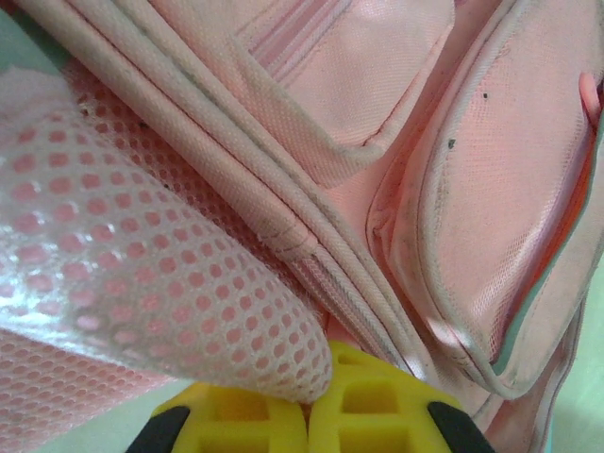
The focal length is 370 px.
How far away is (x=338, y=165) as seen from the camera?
9.2cm

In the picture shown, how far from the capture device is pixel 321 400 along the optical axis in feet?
0.21

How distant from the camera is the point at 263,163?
0.07 m

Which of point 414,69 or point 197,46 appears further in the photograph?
point 414,69

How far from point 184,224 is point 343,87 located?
0.06 metres

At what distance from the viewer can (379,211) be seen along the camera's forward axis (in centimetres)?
12.0

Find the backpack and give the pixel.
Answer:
(377,142)

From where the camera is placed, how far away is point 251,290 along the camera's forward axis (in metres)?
0.06

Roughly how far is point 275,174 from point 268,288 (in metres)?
0.02

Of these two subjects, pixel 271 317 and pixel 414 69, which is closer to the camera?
pixel 271 317

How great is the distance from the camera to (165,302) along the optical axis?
51 mm

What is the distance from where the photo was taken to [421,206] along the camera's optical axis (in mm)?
113

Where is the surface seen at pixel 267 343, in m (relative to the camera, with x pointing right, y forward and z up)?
(-0.006, 0.060, -0.019)

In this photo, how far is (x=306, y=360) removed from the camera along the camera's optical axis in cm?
6.5

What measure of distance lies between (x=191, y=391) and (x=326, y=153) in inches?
2.30

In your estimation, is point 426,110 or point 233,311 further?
point 426,110

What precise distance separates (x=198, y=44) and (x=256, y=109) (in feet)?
0.05

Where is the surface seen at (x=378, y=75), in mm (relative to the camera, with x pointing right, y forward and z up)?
(21, 104, 42)
